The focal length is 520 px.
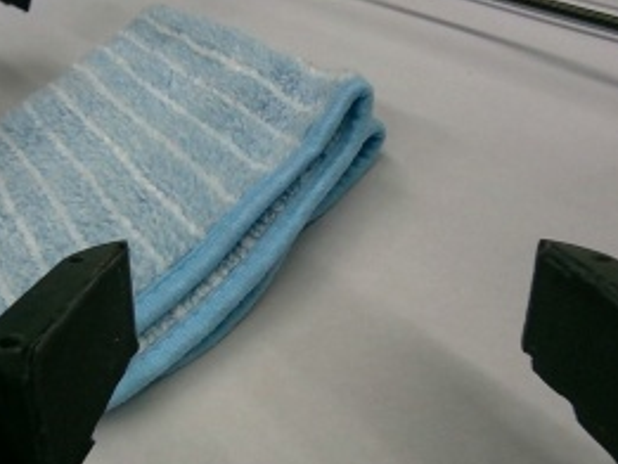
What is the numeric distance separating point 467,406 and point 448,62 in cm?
13.7

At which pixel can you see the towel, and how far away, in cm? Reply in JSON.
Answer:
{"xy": [126, 188], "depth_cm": 17.3}

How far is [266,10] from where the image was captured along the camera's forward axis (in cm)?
25.8

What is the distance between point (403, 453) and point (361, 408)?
0.049 ft

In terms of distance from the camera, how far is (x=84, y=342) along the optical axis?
0.241ft

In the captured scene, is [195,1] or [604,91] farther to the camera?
[195,1]

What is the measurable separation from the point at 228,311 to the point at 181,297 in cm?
1.4

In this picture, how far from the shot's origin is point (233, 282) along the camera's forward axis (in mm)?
148

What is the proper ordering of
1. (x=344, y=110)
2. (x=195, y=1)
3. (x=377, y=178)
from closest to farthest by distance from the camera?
1. (x=344, y=110)
2. (x=377, y=178)
3. (x=195, y=1)

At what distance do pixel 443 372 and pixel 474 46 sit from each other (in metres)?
0.138

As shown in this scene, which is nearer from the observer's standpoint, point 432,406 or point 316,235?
point 432,406

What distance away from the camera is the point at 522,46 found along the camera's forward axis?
0.205 m

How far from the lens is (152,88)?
20.1 cm

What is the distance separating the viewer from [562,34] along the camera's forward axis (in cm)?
20.5

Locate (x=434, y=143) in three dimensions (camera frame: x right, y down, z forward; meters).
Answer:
(0.044, -0.031, 0.184)

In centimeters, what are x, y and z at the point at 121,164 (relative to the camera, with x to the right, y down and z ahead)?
(-6.7, -2.4, 18.1)

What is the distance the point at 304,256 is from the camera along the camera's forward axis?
0.543 ft

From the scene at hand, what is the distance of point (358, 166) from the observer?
0.177 meters
